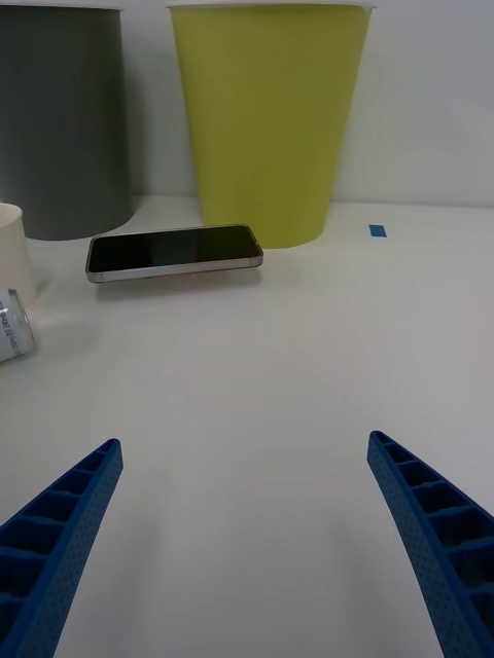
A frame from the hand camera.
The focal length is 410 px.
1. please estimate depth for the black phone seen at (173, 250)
385 mm
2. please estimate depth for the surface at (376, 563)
196 mm
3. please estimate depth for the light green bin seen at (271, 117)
383 mm
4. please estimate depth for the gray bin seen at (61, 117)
416 mm
